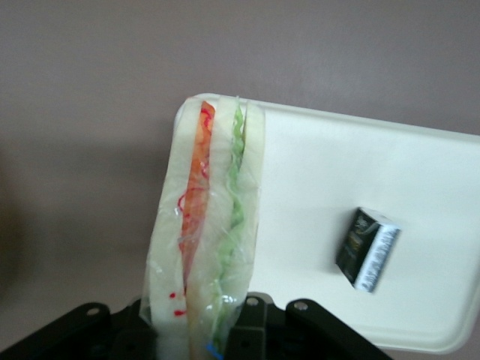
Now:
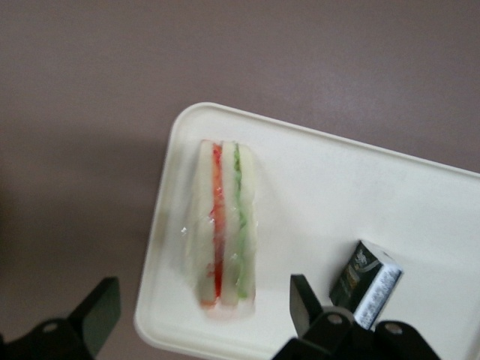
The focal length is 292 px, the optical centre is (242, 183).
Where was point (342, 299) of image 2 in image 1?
[348, 262]
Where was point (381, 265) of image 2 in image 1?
[380, 226]
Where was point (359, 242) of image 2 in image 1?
[358, 209]
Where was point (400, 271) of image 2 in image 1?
[398, 230]
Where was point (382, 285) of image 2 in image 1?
[382, 244]
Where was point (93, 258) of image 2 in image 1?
[113, 251]
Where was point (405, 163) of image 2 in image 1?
[393, 131]
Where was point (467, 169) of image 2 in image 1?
[451, 130]
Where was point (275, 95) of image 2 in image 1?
[267, 80]
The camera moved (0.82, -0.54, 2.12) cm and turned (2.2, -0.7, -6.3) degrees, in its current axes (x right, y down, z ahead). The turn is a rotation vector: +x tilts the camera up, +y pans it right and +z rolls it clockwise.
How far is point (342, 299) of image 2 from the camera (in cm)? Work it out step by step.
Same point in image 1: (348, 262)
Lens distortion: small
Without the rotation = (348, 262) rotated by (-2.2, 0.7, 6.3) degrees = (343, 286)
Shift in y = 286 - 299 = -13 px
Pixels from centre = 286 - 183 = 103 px
Depth = (focal length · move down - pixels from centre · move ahead) / shift = (292 · (-0.54) - 103 · 2.12) / (-13) = (-157.68 - 218.36) / (-13) = -376.04 / (-13) = 28.9 cm
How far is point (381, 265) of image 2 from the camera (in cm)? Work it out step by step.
Same point in image 1: (380, 226)
Lens distortion: small
Without the rotation = (380, 226) rotated by (-2.2, 0.7, 6.3) degrees = (379, 253)
Shift in y = 253 - 265 = -12 px
Pixels from centre = 253 - 183 = 70 px
Depth = (focal length · move down - pixels from centre · move ahead) / shift = (292 · (-0.54) - 70 · 2.12) / (-12) = (-157.68 - 148.4) / (-12) = -306.08 / (-12) = 25.5 cm
